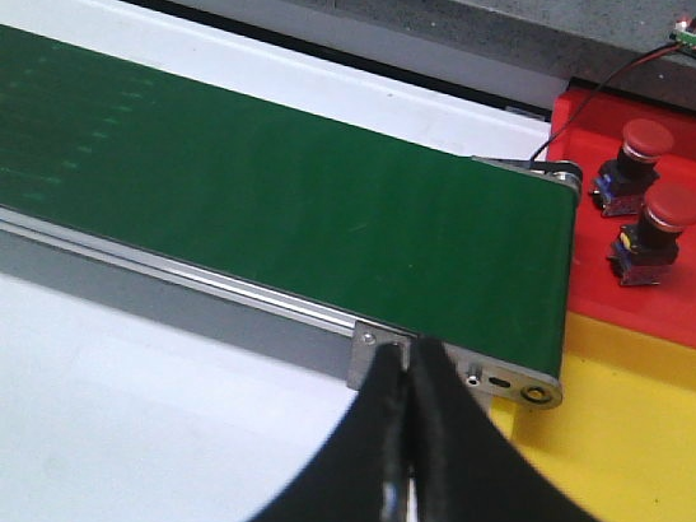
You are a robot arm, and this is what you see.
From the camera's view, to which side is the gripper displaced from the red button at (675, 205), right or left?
left
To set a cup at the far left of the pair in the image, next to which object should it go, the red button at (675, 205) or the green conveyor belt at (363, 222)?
the green conveyor belt
